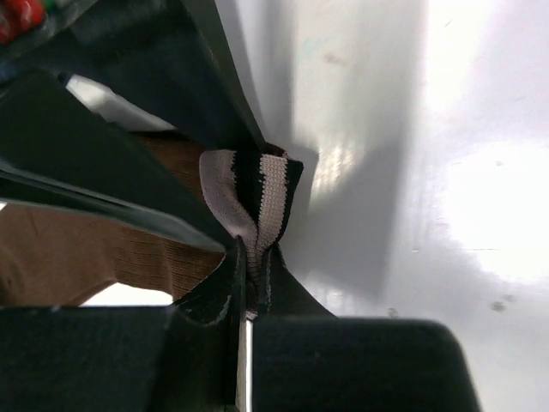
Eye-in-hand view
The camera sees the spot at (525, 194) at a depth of one hundred fifteen millimetres.
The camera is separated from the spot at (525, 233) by one hundred eighteen millimetres.
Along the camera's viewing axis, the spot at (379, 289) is one hundred forty-three millimetres out.
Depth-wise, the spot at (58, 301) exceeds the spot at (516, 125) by one hundred twelve millimetres.
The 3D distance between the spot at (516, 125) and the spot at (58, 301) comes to two hundred sixty-nine millimetres.
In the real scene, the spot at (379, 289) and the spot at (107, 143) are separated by one hundred seventeen millimetres, point to point.
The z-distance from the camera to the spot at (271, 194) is one hundred thirty-one millimetres.
